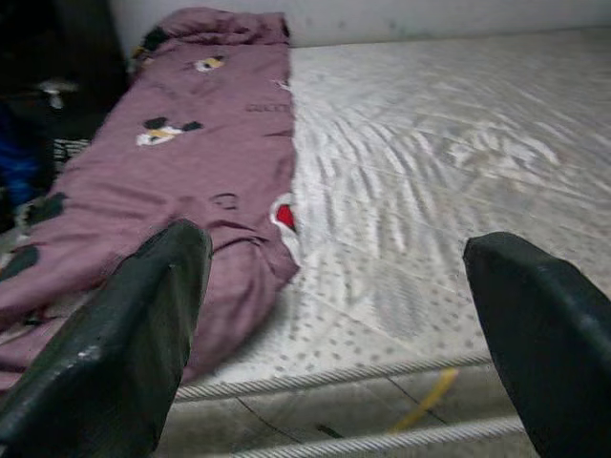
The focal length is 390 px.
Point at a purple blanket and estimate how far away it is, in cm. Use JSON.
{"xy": [194, 145], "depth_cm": 76.2}
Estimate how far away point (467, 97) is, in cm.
95.1
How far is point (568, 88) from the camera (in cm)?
98.6
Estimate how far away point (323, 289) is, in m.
0.462
